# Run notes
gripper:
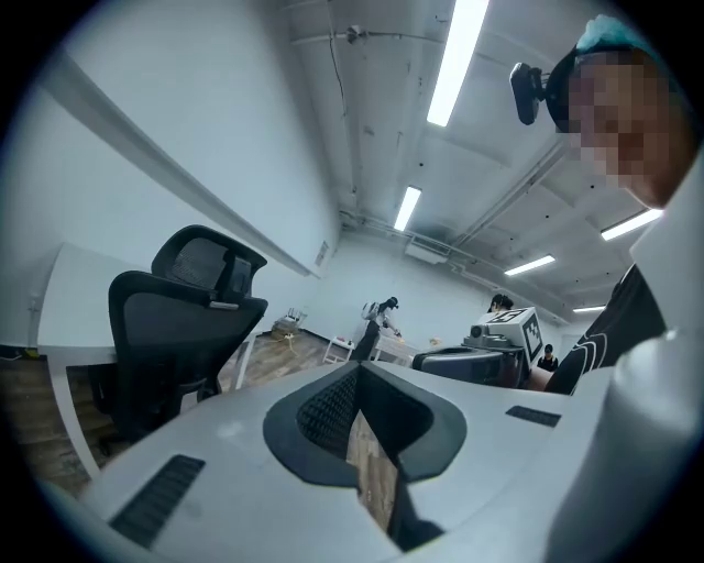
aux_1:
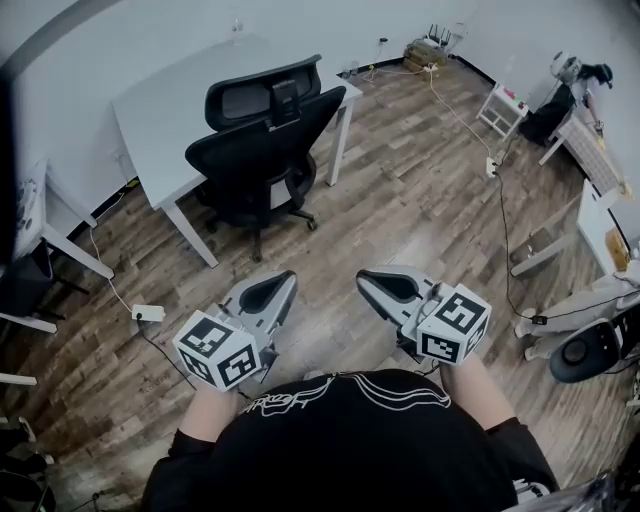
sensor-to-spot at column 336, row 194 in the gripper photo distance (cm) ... 302
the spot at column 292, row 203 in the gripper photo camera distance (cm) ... 196
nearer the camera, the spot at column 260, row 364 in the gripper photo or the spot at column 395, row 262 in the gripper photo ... spot at column 260, row 364 in the gripper photo
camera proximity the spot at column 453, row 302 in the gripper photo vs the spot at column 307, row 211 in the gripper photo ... spot at column 307, row 211 in the gripper photo
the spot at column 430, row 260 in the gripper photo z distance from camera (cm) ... 370
